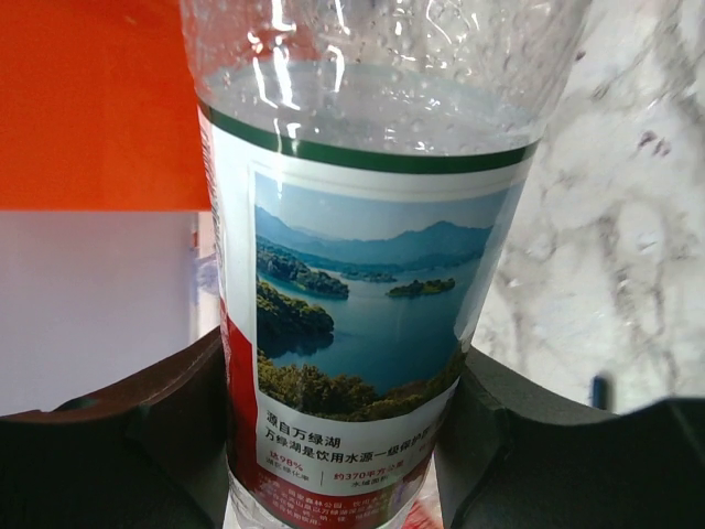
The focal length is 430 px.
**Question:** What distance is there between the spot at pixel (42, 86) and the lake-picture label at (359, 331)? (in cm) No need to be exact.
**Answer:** 38 cm

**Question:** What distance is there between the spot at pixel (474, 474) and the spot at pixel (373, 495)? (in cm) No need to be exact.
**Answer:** 2 cm

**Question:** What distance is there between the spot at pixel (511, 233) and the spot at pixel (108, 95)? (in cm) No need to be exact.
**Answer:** 35 cm

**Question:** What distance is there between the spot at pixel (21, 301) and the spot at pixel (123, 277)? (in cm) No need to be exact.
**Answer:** 13 cm

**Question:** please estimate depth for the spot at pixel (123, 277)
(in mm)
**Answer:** 659 mm

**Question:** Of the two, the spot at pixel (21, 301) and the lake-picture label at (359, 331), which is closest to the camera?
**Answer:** The lake-picture label at (359, 331)

